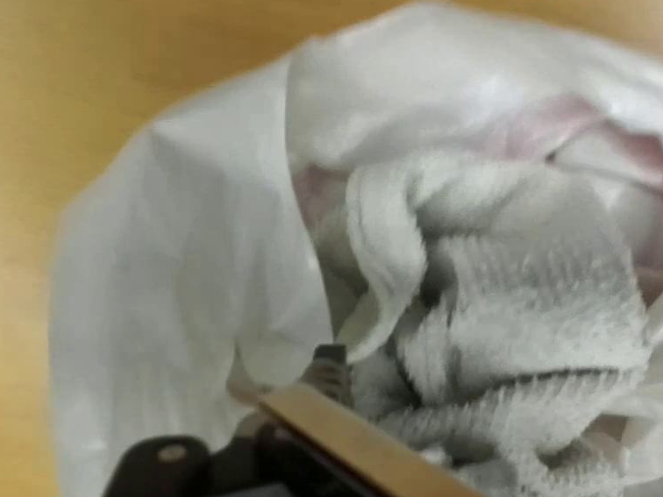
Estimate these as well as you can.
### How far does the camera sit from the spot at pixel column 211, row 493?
It's about 104 mm away.

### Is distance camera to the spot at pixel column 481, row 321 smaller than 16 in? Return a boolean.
True

